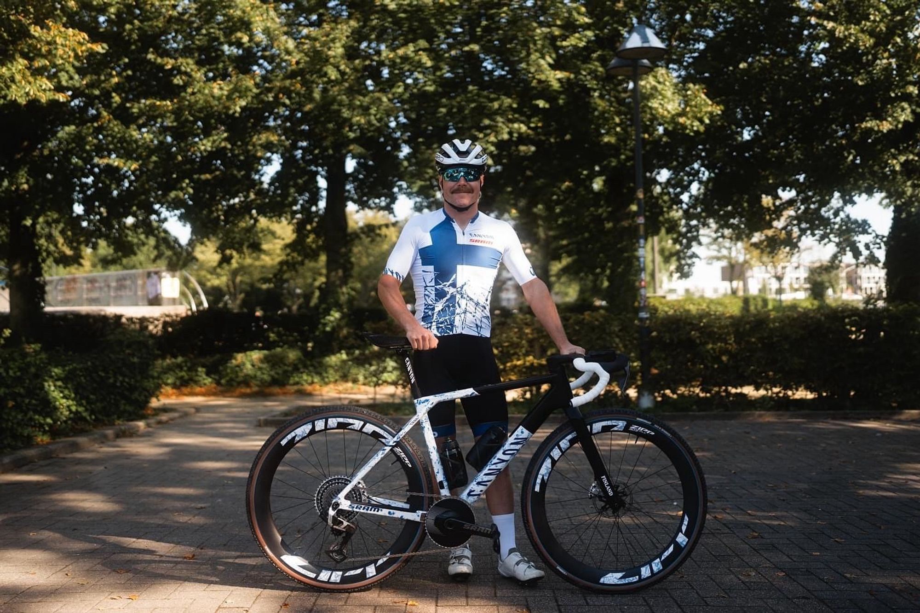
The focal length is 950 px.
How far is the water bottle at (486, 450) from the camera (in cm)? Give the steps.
Edge pixels: (505, 426), (470, 466)
True span ~ 24.1 cm
Apparent span = sqrt((505 - 470)**2 + (466 - 426)**2) = 53 px
Distance from the camera = focal length * true span / apparent span = 950 * 24.1 / 53 = 432.0 cm
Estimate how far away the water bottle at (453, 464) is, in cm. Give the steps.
Edge pixels: (447, 437), (460, 487)
True span ~ 24.2 cm
Apparent span = sqrt((460 - 447)**2 + (487 - 437)**2) = 52 px
Distance from the camera = focal length * true span / apparent span = 950 * 24.2 / 52 = 442.1 cm
